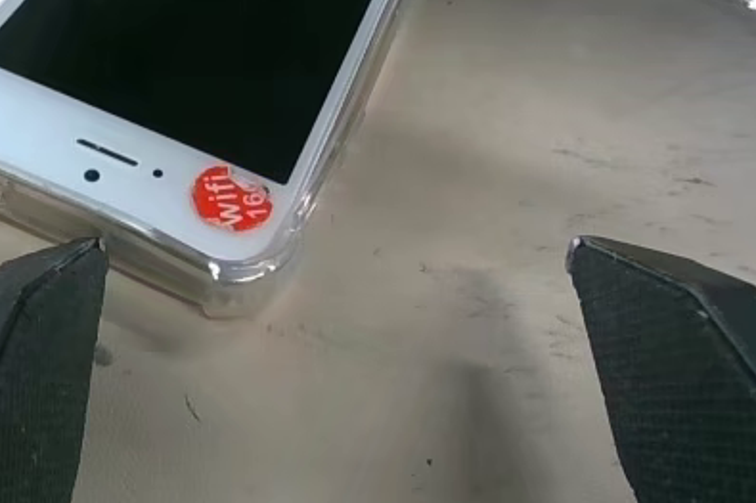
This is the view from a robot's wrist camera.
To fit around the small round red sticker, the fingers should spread 1 cm.
